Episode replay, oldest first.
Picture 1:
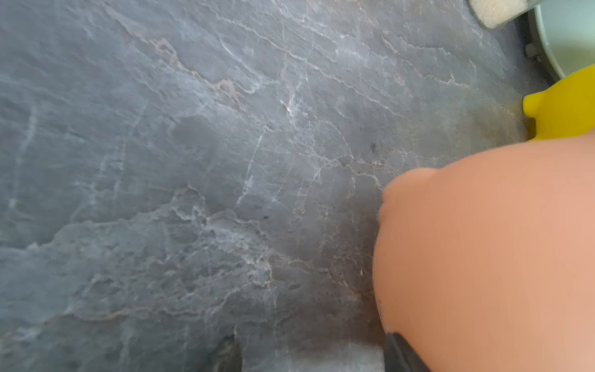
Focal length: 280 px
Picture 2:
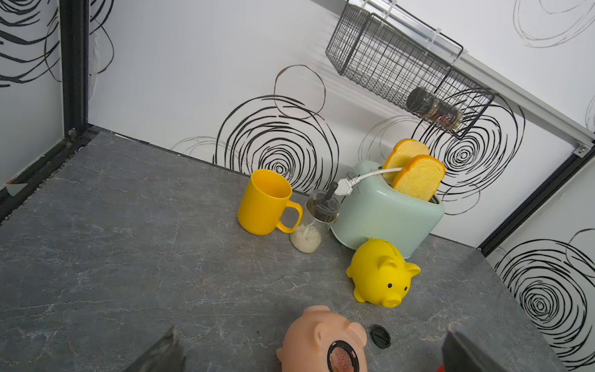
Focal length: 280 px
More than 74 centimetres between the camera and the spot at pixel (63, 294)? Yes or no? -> no
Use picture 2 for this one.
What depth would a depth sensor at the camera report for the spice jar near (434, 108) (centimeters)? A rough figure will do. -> 47 centimetres
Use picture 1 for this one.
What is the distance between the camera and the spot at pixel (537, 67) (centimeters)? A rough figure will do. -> 31 centimetres
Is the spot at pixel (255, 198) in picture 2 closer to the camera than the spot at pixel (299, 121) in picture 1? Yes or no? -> no
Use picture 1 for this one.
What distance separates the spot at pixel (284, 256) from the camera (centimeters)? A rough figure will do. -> 11 centimetres
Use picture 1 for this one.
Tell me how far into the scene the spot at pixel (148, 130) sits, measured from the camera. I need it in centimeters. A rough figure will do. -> 10 centimetres
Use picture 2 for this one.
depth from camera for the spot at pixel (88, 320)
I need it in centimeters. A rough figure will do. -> 34 centimetres
